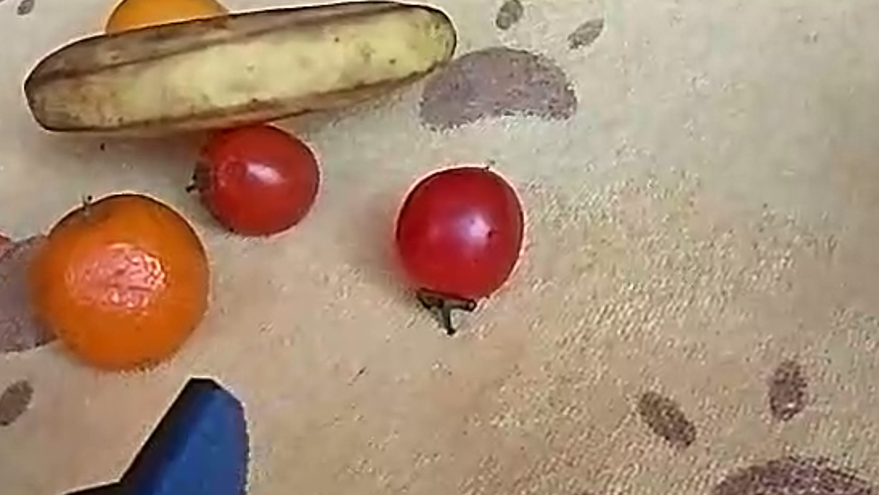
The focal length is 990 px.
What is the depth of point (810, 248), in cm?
22.3
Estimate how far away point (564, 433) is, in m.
0.19
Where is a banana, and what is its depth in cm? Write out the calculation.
Location: (264, 63)
Edge pixels: (232, 15), (249, 121)
Span in the image = sqrt((249 - 232)^2 + (121 - 15)^2) = 107 px
Real span: about 2.5 cm
Depth = focal length * real span / span in the image = 990 * 2.5 / 107 = 23.1 cm
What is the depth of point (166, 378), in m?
0.20
